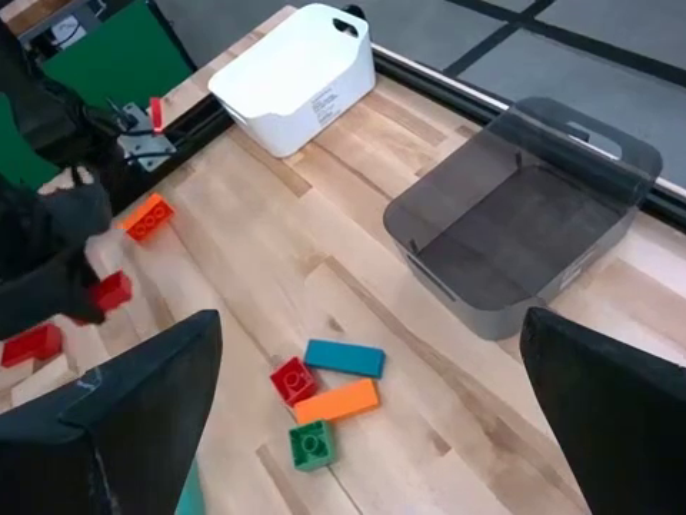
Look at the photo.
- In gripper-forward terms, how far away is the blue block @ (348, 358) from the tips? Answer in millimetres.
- 264 mm
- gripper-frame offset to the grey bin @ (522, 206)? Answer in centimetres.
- 17 cm right, 6 cm down, 35 cm forward
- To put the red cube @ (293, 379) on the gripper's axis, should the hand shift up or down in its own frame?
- down
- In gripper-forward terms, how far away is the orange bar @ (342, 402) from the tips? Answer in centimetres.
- 23 cm
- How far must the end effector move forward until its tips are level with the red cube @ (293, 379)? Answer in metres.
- 0.26 m
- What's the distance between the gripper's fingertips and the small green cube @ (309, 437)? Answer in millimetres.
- 305 mm
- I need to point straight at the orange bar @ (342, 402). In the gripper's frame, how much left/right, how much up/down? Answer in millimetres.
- 8 mm left, 201 mm down
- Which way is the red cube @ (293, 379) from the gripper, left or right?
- left
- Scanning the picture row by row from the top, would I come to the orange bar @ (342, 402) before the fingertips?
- no
